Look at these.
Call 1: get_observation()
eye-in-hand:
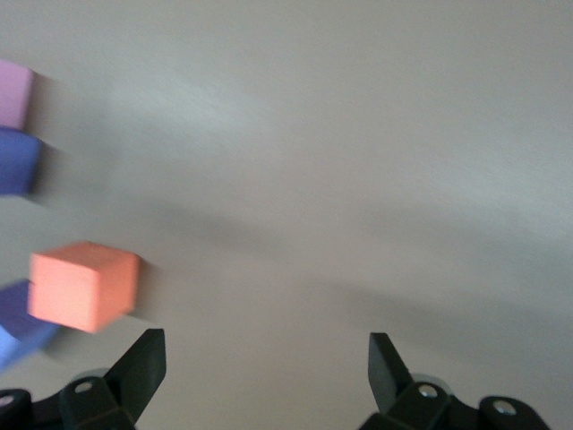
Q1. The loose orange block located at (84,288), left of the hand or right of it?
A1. left

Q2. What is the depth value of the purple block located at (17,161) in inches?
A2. roughly 13.4 in

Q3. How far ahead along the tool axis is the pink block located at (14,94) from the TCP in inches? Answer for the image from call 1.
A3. roughly 7.4 in

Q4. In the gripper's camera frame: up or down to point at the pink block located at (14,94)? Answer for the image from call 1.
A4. up

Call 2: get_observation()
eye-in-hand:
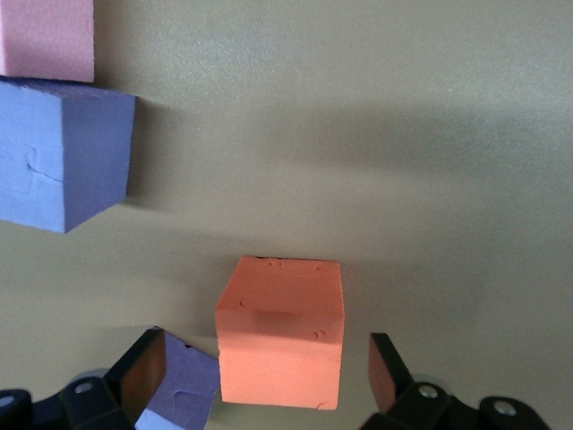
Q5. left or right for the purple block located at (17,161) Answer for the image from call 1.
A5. left

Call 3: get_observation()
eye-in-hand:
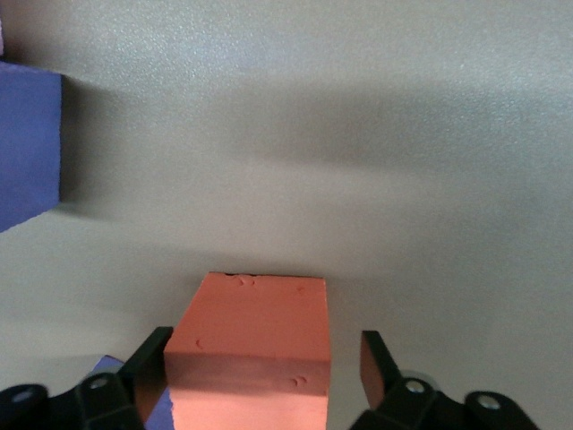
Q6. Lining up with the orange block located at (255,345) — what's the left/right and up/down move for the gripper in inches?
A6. left 0.1 in / up 0.7 in

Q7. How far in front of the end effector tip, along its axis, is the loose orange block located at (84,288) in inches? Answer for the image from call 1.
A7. roughly 5.4 in

